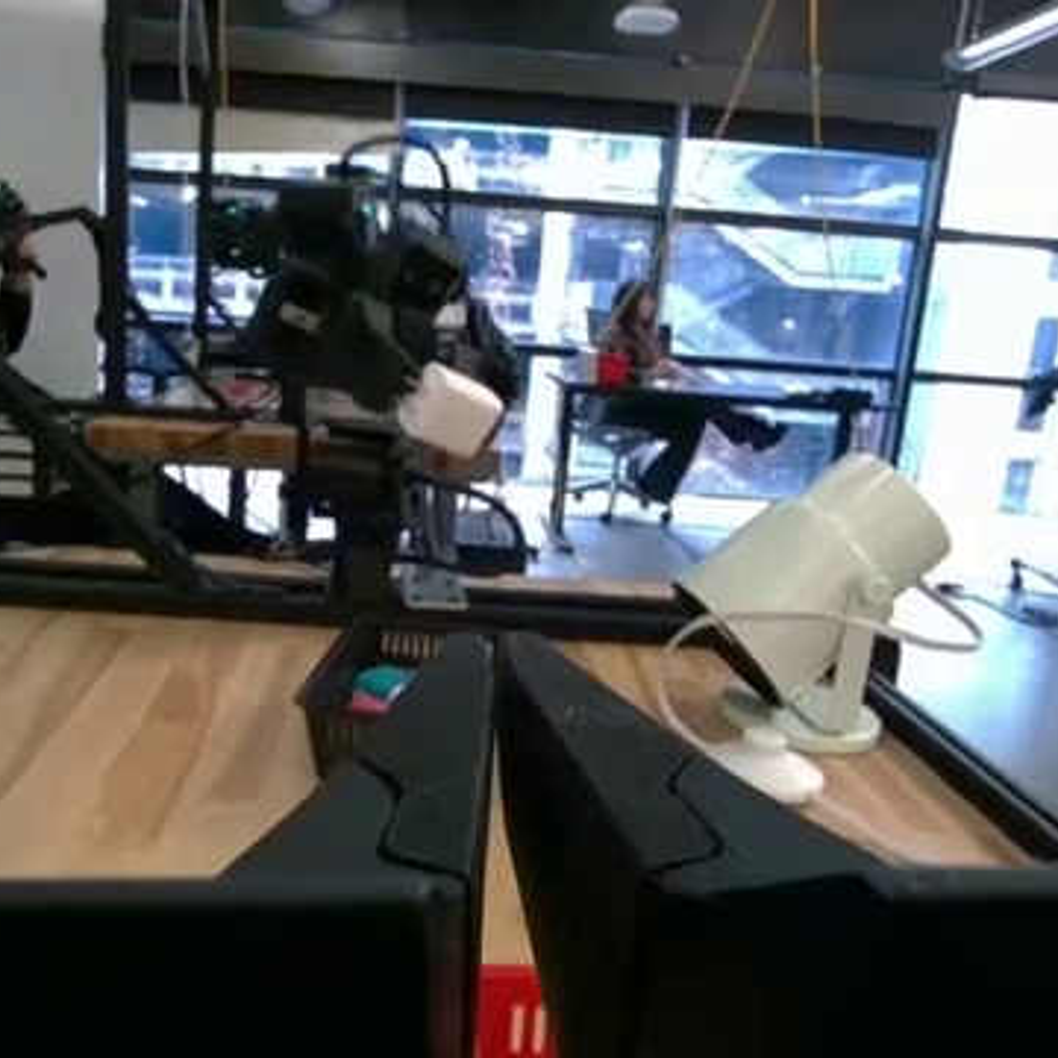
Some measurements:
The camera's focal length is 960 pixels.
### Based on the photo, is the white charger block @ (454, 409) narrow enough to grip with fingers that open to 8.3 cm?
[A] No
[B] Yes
[B]

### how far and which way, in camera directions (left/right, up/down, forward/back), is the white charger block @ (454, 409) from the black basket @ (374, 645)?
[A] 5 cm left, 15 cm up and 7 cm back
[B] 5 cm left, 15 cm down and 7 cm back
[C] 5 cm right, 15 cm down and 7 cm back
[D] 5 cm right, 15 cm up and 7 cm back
[D]

